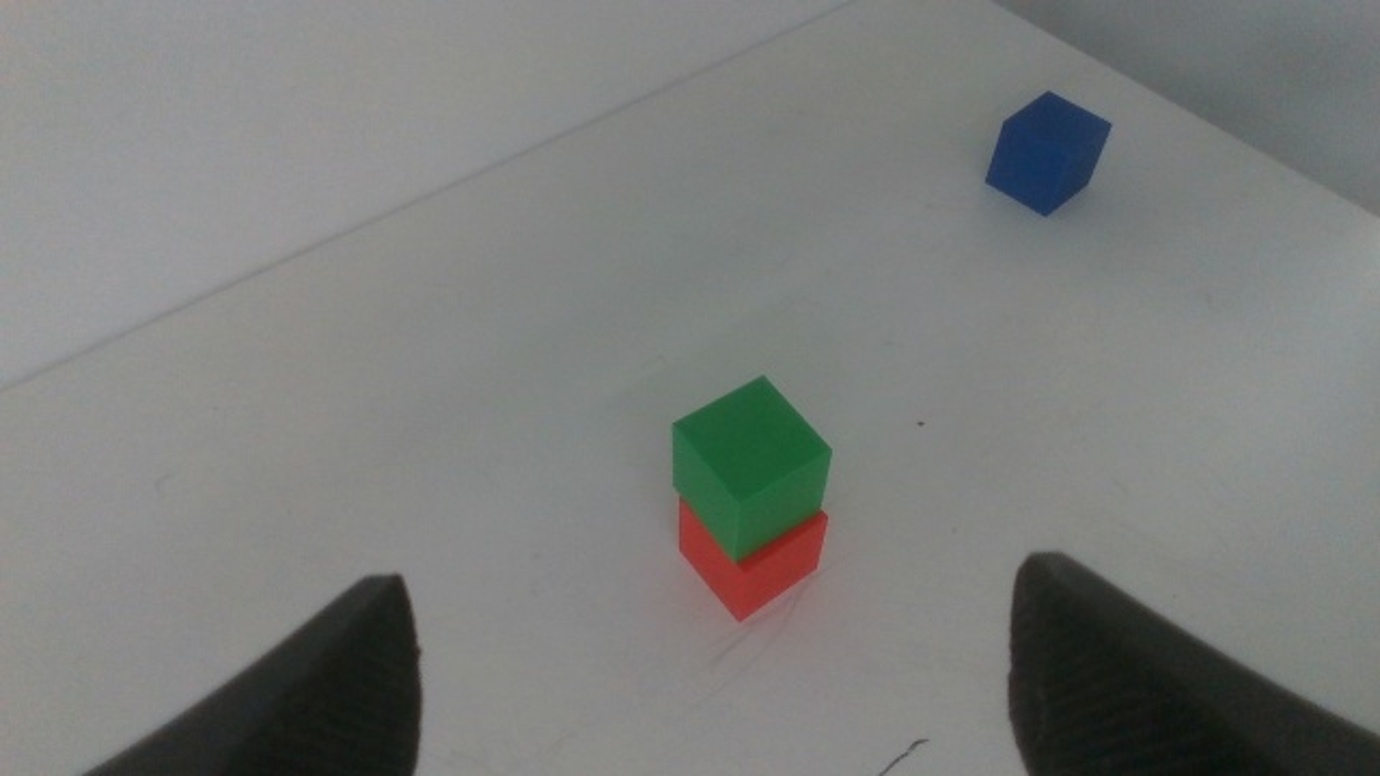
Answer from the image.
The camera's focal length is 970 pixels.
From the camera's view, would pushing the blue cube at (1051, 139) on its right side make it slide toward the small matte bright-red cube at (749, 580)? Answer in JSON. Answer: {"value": "yes"}
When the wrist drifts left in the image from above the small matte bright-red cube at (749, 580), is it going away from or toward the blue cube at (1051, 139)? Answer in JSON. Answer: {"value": "away from"}
